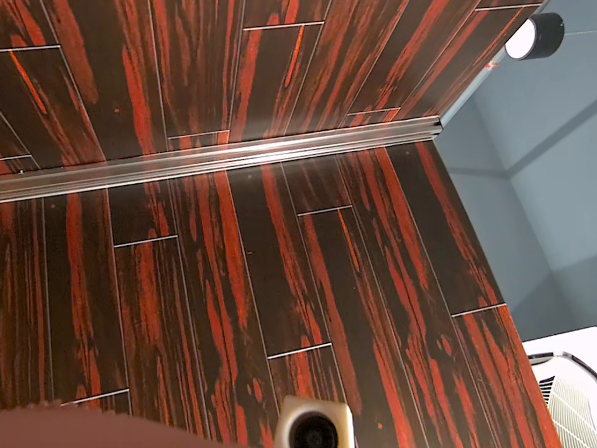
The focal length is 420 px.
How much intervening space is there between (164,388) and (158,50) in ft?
1.523

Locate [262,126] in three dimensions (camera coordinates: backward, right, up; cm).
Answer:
(-77.6, -6.8, 16.4)

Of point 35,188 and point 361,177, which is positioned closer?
point 35,188

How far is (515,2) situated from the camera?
663mm

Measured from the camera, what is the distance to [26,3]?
425 mm

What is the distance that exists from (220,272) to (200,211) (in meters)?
0.113

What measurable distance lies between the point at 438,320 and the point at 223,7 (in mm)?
589

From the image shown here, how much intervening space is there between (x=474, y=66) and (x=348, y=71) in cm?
23.8

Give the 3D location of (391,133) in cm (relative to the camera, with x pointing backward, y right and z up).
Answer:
(-90.0, 18.3, 17.0)

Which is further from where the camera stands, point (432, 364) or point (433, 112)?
point (433, 112)

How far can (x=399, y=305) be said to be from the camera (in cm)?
78.0

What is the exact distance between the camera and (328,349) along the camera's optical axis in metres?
0.722

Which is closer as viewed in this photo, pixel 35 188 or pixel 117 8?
pixel 117 8

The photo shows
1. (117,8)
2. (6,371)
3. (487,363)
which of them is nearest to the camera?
(117,8)

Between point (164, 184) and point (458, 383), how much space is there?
1.987 feet

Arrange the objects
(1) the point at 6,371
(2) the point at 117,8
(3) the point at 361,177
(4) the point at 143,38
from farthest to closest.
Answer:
(3) the point at 361,177 > (1) the point at 6,371 > (4) the point at 143,38 > (2) the point at 117,8

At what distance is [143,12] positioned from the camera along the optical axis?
1.580 ft

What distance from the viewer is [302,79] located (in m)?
0.681

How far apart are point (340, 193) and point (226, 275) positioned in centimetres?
27.3

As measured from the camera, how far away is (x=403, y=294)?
0.790 metres

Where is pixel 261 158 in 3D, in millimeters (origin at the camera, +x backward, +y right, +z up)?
(-822, -73, 116)

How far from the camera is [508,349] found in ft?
2.609

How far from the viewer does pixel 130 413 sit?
2.015 ft
